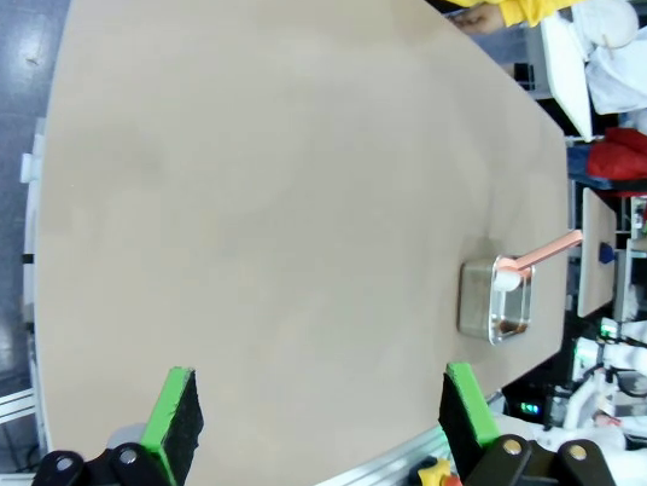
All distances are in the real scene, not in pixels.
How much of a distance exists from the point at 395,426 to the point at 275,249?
28.4 cm

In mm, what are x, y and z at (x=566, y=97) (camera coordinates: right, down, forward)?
(757, -455, 1169)

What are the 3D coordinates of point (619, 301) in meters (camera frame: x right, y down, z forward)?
(1.985, 0.377, 2.449)

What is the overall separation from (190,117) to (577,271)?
1975 mm

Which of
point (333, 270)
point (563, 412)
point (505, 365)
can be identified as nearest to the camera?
point (333, 270)

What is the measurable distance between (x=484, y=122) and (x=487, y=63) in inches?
4.80

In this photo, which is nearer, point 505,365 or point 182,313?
point 182,313

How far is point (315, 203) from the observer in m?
0.400

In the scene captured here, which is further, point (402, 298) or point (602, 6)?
point (602, 6)

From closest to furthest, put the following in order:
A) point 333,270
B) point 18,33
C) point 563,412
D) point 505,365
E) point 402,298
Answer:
point 333,270
point 402,298
point 505,365
point 18,33
point 563,412

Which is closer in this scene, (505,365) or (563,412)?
(505,365)

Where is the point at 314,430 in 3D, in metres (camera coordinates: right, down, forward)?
(-0.008, 0.183, 0.402)

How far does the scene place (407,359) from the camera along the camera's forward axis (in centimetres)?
51.2

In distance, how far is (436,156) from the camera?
551 millimetres

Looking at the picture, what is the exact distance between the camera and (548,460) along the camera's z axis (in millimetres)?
95

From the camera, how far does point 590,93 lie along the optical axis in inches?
59.39

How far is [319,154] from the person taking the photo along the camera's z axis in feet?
1.319

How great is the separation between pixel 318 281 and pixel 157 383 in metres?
0.174

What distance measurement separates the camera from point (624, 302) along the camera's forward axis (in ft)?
7.930

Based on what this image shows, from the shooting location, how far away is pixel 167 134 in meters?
0.294

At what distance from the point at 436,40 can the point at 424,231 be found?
0.275 m

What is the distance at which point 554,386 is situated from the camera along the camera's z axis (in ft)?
5.999

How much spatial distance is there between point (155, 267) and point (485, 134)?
0.574 metres
